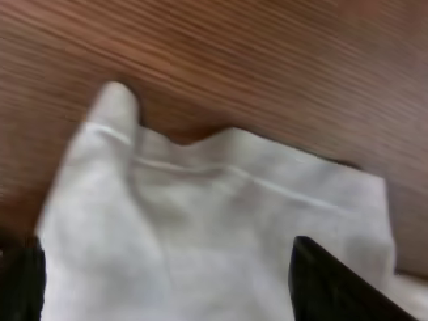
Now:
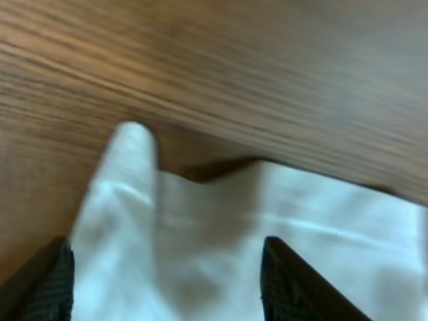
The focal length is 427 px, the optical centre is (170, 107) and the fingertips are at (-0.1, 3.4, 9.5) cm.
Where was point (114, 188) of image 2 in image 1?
[98, 129]
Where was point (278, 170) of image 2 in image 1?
[248, 137]
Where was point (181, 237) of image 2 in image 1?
[157, 174]
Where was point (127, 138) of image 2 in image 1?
[111, 93]
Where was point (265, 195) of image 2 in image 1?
[236, 155]
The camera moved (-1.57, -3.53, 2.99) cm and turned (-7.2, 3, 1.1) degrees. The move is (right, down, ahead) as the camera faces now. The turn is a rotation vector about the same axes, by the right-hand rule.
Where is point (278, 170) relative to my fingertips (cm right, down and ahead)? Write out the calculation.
Match in image 1: (248, 137)
Lens distortion: small
Corrected for the turn = (248, 137) rotated by (7.2, -3, -1.1) degrees = (225, 82)
Shift in y = 82 - 170 = -88 px
Pixels from centre = 82 - 107 = -25 px
Depth = (focal length × move down - pixels from centre × move ahead) / shift = (427 × (-3.53) - (-25) × 2.99) / (-88) = (-1507.31 - (-74.75)) / (-88) = -1432.56 / (-88) = 16.3 cm
Right of the camera = (x - centre x) × depth / focal length = (278 - 170) × 16.3 / 427 = 4.1 cm
Down from the camera = (y - centre y) × depth / focal length = (170 - 107) × 16.3 / 427 = 2.4 cm
From the fingertips = (right, down, depth) - fingertips = (4.1, 2.4, 16.3) - (-0.1, 3.4, 9.5) = (4.2, -1.0, 6.8) cm
Would closing now pinch that exact spot? no
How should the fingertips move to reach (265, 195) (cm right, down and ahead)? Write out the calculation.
Match in image 1: (236, 155)
Lens distortion: small
Corrected for the turn = (236, 155) rotated by (7.2, -3, -1.1) degrees = (213, 100)
Shift in y = 100 - 195 = -95 px
Pixels from centre = 100 - 107 = -7 px
Depth = (focal length × move down - pixels from centre × move ahead) / shift = (427 × (-3.53) - (-7) × 2.99) / (-95) = (-1507.31 - (-20.93)) / (-95) = -1486.38 / (-95) = 15.6 cm
Right of the camera = (x - centre x) × depth / focal length = (265 - 170) × 15.6 / 427 = 3.5 cm
Down from the camera = (y - centre y) × depth / focal length = (195 - 107) × 15.6 / 427 = 3.2 cm
From the fingertips = (right, down, depth) - fingertips = (3.5, 3.2, 15.6) - (-0.1, 3.4, 9.5) = (3.6, -0.2, 6.1) cm
Would closing now pinch that exact spot? no
